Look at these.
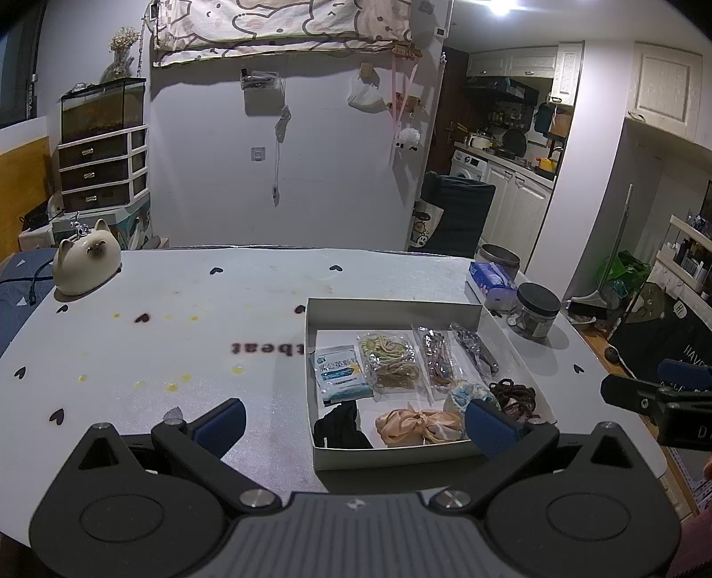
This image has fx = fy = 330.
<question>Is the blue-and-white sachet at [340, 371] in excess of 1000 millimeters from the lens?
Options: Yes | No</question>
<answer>No</answer>
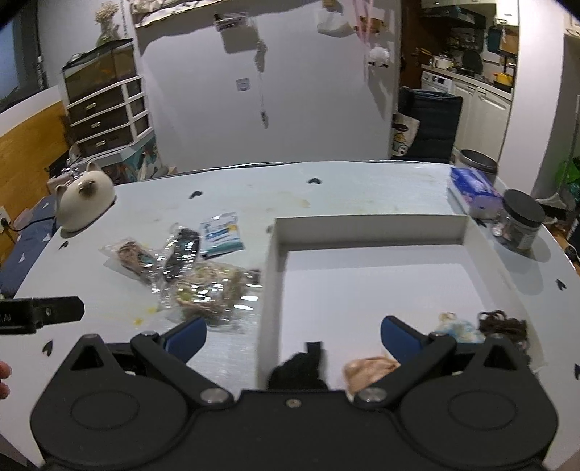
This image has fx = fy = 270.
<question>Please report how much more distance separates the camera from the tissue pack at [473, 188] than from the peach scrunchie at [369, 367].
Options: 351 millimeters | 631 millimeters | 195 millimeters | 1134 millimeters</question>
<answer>195 millimeters</answer>
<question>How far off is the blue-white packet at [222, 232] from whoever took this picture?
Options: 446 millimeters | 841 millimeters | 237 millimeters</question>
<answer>446 millimeters</answer>
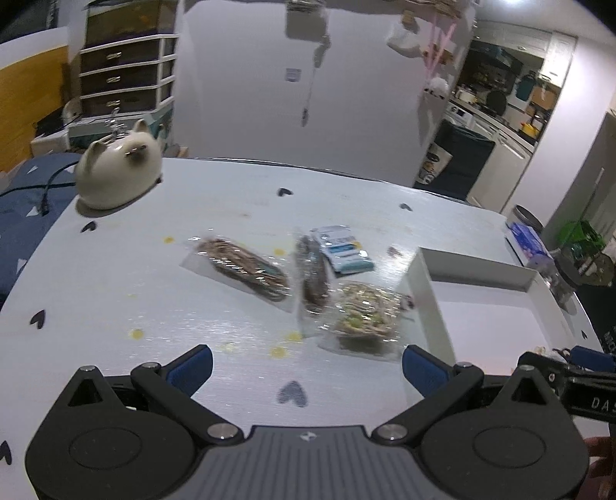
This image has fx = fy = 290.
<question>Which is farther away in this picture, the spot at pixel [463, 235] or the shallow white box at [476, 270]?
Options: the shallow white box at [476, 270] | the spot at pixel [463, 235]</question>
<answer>the spot at pixel [463, 235]</answer>
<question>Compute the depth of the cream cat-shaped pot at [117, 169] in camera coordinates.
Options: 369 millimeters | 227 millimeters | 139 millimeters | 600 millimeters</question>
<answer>369 millimeters</answer>
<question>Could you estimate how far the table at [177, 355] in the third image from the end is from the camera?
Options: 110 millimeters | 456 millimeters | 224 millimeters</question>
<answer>456 millimeters</answer>
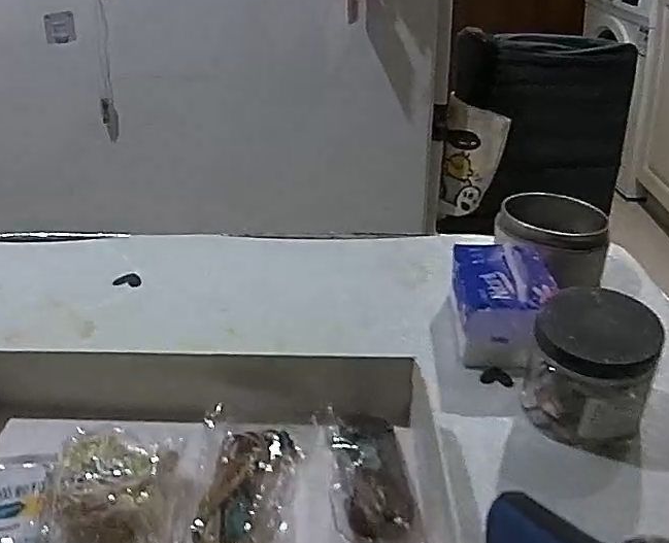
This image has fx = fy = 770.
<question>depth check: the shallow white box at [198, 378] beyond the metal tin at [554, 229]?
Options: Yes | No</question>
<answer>No</answer>
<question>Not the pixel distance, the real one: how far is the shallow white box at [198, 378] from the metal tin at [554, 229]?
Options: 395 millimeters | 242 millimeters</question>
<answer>395 millimeters</answer>
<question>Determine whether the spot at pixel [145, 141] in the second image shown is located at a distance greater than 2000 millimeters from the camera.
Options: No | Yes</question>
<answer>No</answer>
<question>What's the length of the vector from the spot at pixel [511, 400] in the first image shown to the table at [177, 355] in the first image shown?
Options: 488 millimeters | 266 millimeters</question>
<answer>488 millimeters</answer>
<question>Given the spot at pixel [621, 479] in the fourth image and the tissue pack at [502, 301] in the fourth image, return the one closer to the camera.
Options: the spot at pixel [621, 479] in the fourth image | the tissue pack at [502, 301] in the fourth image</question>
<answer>the spot at pixel [621, 479] in the fourth image</answer>
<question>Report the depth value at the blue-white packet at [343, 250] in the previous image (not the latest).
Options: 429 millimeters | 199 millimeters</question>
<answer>429 millimeters</answer>
